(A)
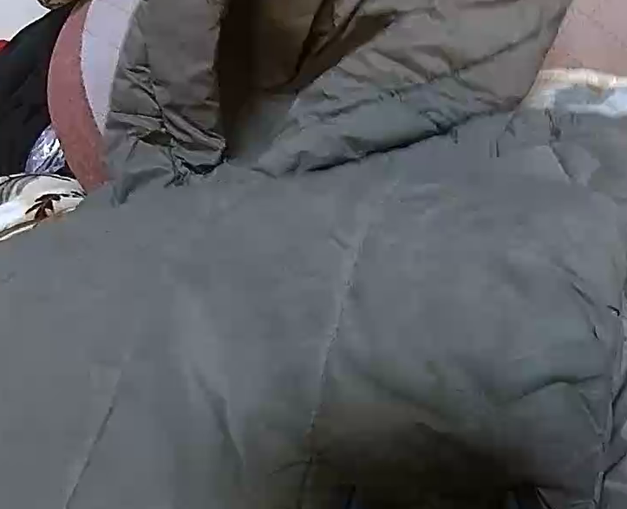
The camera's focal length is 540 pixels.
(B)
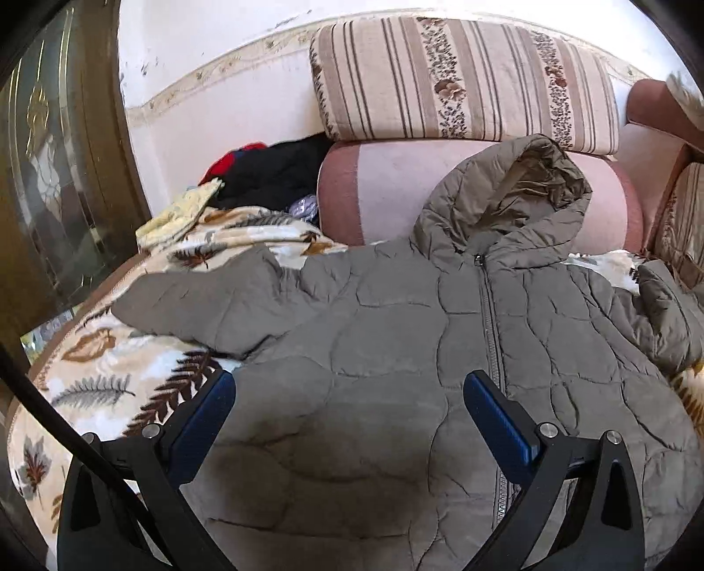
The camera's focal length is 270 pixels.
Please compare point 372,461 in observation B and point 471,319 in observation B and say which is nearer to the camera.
Point 372,461 in observation B is in front.
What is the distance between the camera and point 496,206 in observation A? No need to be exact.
0.15 meters.
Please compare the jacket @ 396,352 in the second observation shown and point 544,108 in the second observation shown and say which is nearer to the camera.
Looks like the jacket @ 396,352 in the second observation shown.
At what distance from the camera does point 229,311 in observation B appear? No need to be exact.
0.28 meters from the camera.
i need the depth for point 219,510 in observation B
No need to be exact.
The camera is 0.13 meters from point 219,510 in observation B.
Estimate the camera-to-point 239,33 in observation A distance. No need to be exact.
The camera is 0.34 meters from point 239,33 in observation A.
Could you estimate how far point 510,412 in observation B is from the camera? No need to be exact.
I'd say 0.07 meters.
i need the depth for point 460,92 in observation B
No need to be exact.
Around 0.40 meters.
